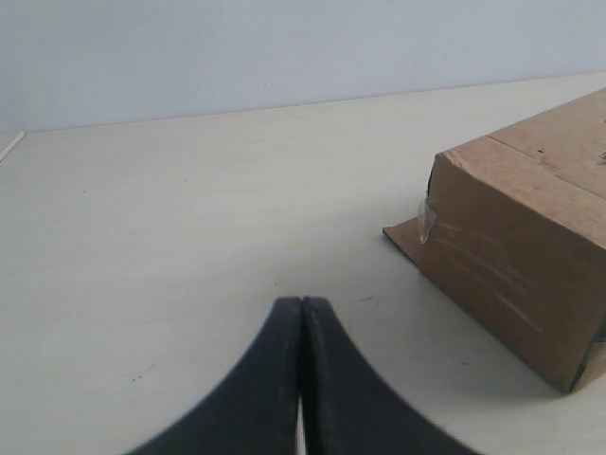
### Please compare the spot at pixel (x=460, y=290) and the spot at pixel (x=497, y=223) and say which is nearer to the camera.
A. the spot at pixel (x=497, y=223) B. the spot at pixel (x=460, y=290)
A

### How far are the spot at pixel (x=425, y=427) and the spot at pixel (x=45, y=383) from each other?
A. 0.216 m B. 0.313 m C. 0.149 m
B

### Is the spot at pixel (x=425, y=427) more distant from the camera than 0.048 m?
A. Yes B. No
A

